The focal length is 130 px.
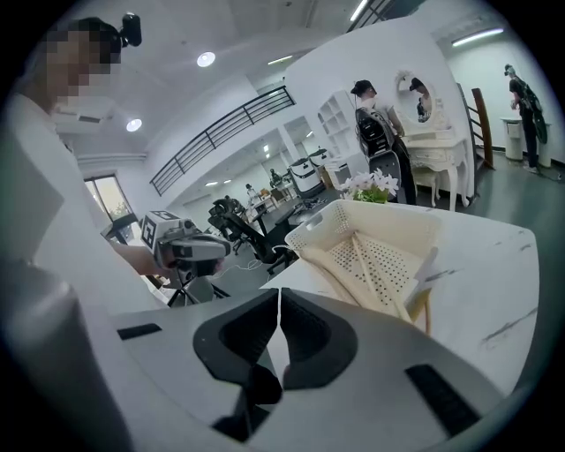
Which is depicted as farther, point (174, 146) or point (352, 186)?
point (174, 146)

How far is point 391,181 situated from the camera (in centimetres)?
36.1

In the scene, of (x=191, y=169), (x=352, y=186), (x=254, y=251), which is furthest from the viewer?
(x=191, y=169)

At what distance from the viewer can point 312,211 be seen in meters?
2.824

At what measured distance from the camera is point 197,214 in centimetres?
513.4

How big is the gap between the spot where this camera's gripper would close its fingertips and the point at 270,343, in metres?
0.328

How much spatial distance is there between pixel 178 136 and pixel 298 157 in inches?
165.55

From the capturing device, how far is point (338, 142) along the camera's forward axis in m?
2.503

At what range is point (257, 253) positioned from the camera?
53.39 inches

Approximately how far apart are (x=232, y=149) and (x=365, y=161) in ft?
12.462

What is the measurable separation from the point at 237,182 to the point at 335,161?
422.0 cm

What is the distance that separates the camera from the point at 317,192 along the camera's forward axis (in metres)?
3.569

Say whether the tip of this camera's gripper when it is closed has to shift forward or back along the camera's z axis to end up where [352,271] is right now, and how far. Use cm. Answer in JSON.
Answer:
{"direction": "forward", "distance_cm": 24.5}

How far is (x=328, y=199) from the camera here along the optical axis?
2.869 meters

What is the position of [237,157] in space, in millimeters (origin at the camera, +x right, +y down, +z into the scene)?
(-1611, -2352, 4290)

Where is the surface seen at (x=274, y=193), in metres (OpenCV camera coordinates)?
(-0.326, -1.163, 5.033)

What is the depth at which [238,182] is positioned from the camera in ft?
17.614

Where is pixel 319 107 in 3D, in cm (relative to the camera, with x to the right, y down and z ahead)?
(86.8, -277.4, 249.9)

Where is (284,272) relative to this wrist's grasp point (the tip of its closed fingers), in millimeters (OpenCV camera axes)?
(16, 143, 413)

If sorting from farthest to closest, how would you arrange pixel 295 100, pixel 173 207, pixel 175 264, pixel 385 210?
1. pixel 173 207
2. pixel 295 100
3. pixel 385 210
4. pixel 175 264

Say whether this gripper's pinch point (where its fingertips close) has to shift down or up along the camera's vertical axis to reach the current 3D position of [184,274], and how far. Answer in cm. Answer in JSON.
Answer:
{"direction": "down", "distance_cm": 4.9}

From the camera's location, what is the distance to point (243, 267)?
2263 mm

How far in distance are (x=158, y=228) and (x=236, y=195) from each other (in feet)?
18.691

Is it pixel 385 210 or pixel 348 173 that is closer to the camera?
pixel 385 210

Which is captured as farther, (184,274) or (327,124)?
(327,124)

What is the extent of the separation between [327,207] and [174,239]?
45.7 centimetres

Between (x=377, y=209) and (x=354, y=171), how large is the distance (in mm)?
2256
